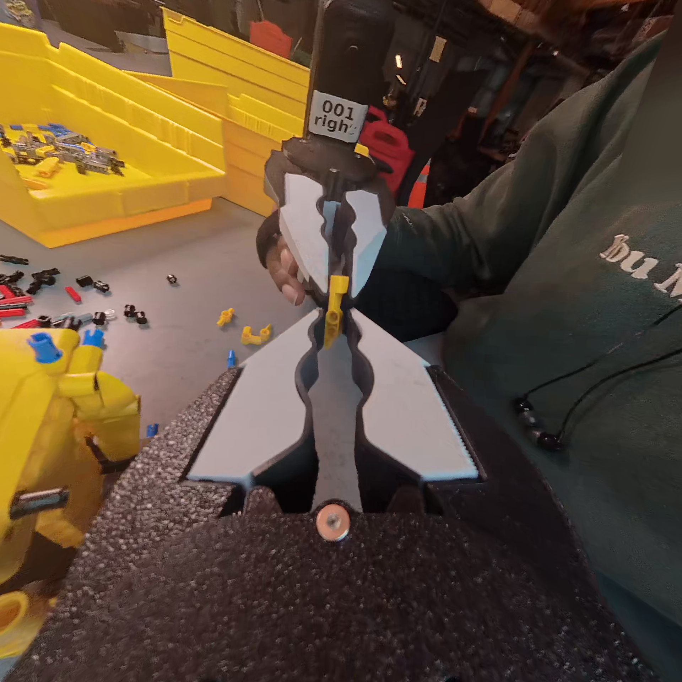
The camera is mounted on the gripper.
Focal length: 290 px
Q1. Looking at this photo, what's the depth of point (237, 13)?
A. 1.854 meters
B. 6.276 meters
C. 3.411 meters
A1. C

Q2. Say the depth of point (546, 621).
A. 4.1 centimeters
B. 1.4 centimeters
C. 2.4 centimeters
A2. A

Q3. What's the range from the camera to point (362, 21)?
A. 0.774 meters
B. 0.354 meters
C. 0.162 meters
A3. C

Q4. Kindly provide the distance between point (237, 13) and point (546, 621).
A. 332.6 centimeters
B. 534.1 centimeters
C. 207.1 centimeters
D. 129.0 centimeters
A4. B

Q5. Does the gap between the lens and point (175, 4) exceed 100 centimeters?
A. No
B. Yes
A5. B

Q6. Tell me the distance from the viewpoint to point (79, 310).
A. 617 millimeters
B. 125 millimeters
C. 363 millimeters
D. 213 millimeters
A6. D

